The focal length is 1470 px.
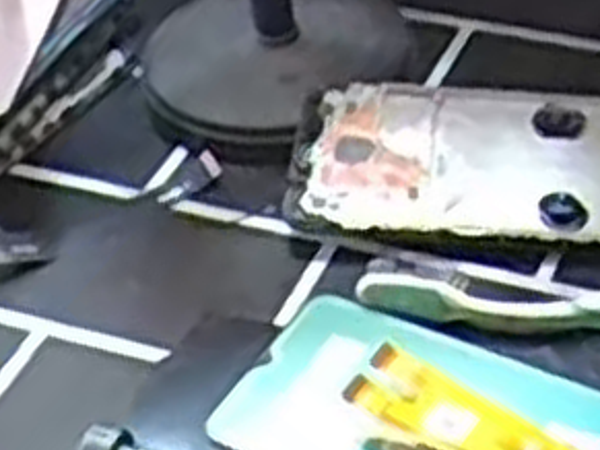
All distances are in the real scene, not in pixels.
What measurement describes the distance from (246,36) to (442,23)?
0.088 metres

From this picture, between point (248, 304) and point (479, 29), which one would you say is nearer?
point (248, 304)

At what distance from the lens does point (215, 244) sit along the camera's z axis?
0.518 m

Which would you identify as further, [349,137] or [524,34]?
[524,34]

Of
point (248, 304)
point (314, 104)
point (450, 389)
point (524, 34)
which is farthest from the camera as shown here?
point (524, 34)

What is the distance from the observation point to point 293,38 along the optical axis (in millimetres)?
567

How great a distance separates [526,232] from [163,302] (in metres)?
0.125

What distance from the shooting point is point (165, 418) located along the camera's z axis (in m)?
0.463

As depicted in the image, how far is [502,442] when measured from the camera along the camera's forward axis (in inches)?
16.74

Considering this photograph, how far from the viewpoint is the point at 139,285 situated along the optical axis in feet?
1.651

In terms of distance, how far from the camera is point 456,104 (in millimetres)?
536

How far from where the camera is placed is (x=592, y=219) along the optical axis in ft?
1.626

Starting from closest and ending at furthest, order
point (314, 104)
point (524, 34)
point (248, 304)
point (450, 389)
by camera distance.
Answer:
1. point (450, 389)
2. point (248, 304)
3. point (314, 104)
4. point (524, 34)

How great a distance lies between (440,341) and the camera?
464 millimetres

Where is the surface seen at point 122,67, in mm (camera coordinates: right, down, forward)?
(-70, -63, 596)

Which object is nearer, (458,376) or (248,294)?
(458,376)

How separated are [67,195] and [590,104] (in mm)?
195

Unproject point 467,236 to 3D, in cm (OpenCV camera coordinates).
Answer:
(5.7, 0.4, 49.6)

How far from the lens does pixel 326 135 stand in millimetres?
528

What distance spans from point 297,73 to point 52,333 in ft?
0.451

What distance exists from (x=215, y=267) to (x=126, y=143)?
8.8 centimetres

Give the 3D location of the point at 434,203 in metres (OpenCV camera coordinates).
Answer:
(0.047, -0.008, 0.508)

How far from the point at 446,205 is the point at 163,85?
132 millimetres
